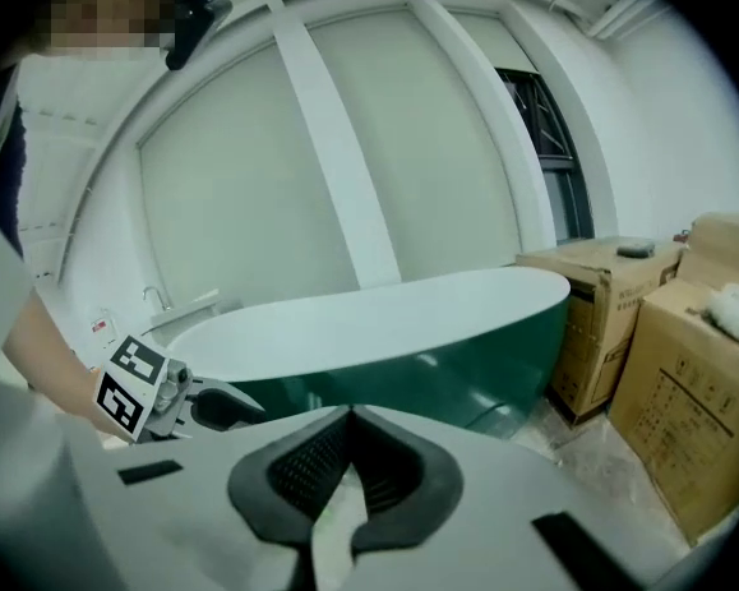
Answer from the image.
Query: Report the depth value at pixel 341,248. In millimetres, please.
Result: Depth: 1049 millimetres.
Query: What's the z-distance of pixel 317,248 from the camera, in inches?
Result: Maybe 41.1 inches.
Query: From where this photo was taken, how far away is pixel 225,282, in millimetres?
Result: Roughly 1078 millimetres.
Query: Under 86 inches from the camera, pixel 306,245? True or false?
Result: True.
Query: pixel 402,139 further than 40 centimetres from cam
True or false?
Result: True.
